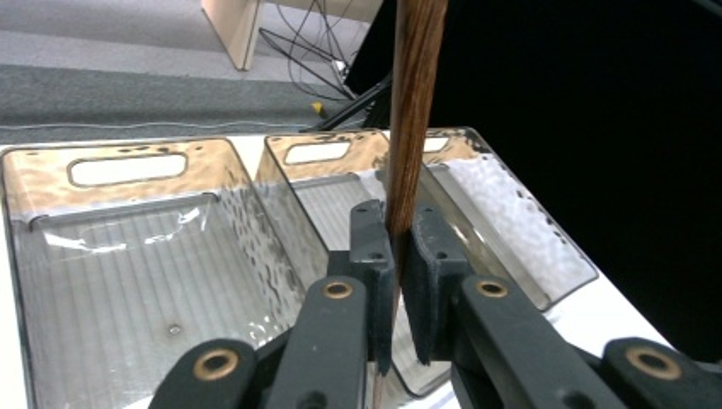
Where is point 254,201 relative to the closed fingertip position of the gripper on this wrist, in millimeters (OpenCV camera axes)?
(-98, -10, 196)

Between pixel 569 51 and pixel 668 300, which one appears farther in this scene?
pixel 569 51

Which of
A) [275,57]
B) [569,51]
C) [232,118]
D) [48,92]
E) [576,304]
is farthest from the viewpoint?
[275,57]

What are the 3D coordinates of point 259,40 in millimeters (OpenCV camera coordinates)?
(-483, -786, 1756)

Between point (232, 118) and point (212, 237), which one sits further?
point (232, 118)

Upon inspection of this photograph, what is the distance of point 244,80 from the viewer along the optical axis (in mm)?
1527

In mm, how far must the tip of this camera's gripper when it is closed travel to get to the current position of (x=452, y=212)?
304

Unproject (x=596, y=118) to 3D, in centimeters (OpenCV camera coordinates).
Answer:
(65.8, -24.1, 102.3)

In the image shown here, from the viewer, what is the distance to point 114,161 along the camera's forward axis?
290 mm

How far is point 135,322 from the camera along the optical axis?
0.896ft

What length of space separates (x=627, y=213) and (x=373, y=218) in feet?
3.742

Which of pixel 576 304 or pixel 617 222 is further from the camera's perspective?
pixel 617 222

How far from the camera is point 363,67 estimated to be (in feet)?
5.667

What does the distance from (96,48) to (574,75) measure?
5.134ft

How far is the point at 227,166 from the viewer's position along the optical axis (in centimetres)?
34.4

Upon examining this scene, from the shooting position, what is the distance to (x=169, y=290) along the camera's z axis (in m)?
0.298

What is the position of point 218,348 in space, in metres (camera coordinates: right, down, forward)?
(-0.023, 0.023, 0.059)

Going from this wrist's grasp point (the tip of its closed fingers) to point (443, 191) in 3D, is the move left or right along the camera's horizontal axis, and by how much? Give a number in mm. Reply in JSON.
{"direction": "right", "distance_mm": 82}

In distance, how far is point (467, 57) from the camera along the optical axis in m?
1.319

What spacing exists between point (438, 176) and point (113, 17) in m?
1.546

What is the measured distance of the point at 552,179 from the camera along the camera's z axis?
113.9cm

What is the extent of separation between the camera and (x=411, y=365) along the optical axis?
34.2cm

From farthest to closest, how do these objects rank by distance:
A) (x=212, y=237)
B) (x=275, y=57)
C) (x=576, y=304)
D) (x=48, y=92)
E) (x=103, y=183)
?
(x=275, y=57), (x=48, y=92), (x=576, y=304), (x=212, y=237), (x=103, y=183)

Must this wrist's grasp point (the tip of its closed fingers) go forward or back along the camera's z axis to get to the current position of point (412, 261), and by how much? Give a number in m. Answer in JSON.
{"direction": "back", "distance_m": 0.023}

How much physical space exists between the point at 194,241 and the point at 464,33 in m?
1.275

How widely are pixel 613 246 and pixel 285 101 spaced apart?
1.371m

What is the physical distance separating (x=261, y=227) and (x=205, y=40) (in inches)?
63.45
